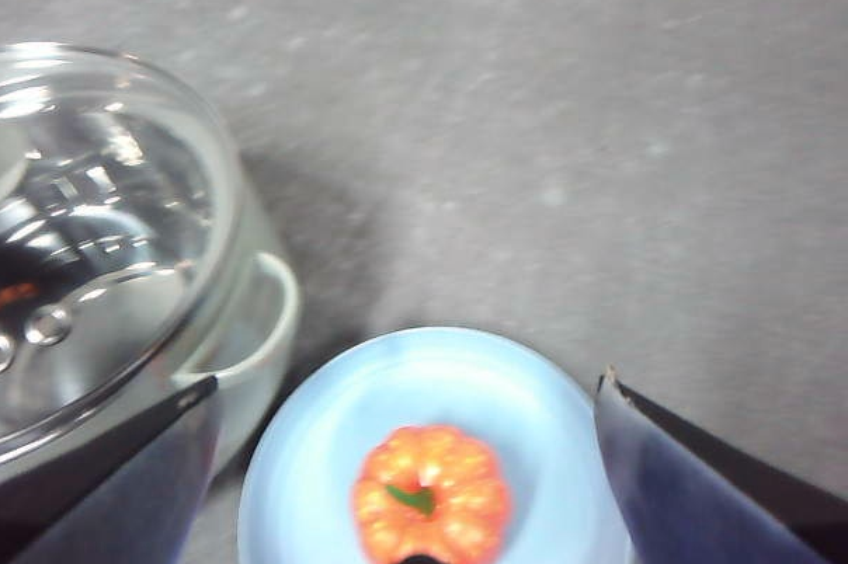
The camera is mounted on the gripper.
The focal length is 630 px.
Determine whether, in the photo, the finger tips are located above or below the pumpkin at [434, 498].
The finger tips appear above the pumpkin at [434, 498] in the photo.

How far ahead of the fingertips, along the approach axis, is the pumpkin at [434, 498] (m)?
Around 0.122m forward.

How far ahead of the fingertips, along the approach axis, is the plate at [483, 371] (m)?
Around 0.216m forward.

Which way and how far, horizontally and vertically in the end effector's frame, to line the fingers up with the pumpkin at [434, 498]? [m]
Shift 0.012m to the right and 0.134m down.

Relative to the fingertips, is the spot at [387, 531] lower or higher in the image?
The spot at [387, 531] is lower in the image.

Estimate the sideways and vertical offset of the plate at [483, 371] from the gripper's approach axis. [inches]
It's 1.8in to the right and 4.8in down.

